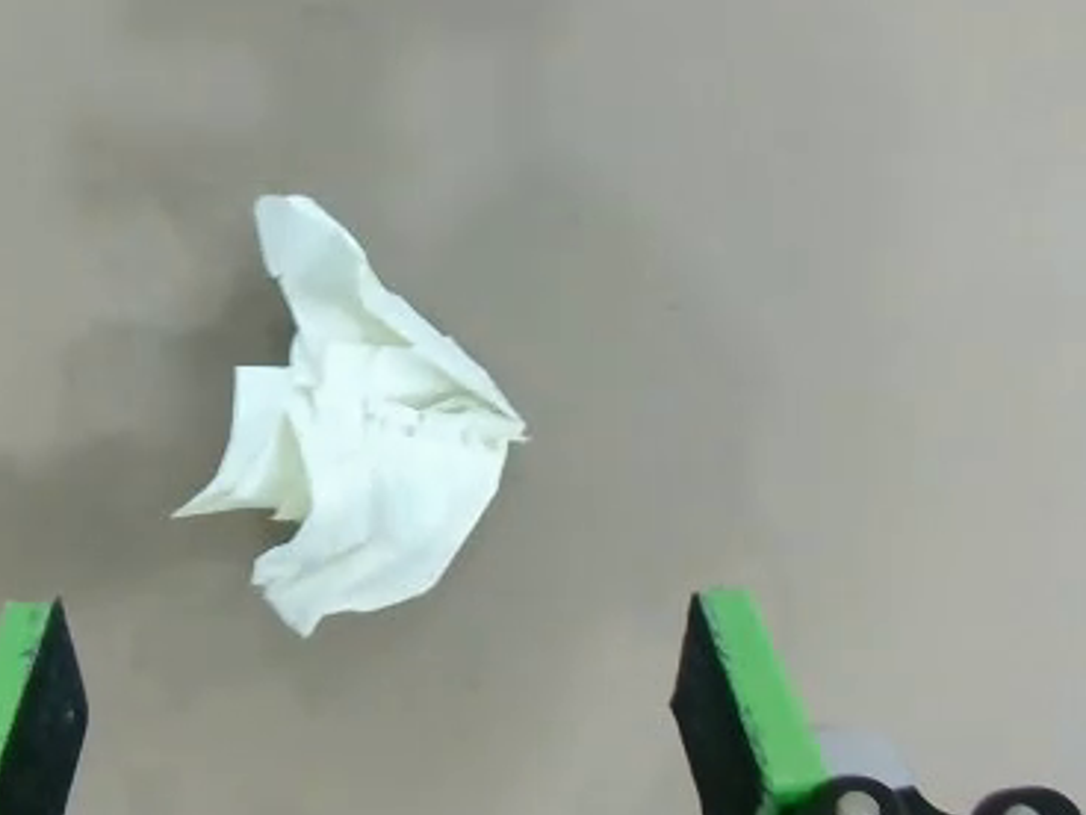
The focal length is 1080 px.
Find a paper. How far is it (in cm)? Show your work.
Location: (373, 441)
Opposite edges: (230, 508), (422, 316)
Apparent span = √((422 - 230)² + (508 - 316)²) = 272 px
Real span ≈ 4.6 cm
Depth = focal length · real span / apparent span = 1080 · 4.6 / 272 = 18.3 cm
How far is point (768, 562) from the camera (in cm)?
21.1
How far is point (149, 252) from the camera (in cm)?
19.1
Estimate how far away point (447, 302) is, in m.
0.197
